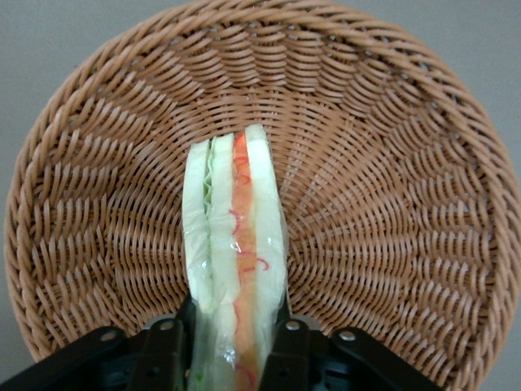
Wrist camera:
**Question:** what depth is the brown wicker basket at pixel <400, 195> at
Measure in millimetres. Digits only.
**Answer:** 214

